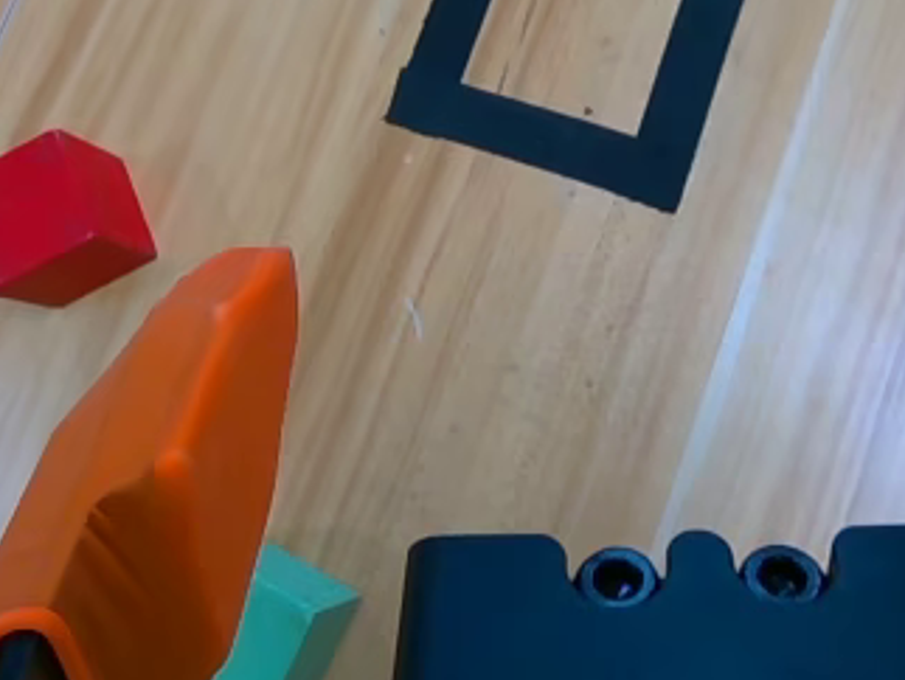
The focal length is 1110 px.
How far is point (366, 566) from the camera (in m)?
0.346
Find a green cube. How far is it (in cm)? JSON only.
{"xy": [293, 622], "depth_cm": 30.5}
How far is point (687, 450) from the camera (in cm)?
33.8
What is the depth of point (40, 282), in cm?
35.4
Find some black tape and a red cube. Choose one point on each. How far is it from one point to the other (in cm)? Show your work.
Black tape: pixel (645, 167), depth: about 35.8 cm
Red cube: pixel (49, 214), depth: about 34.4 cm
Difference in the image plane: about 18.7 cm
Depth difference = 35.8 - 34.4 = 1.4 cm
Distance = sqrt(difference in the image plane^2 + depth difference^2) = sqrt(18.7^2 + 1.4^2) = 18.8 cm
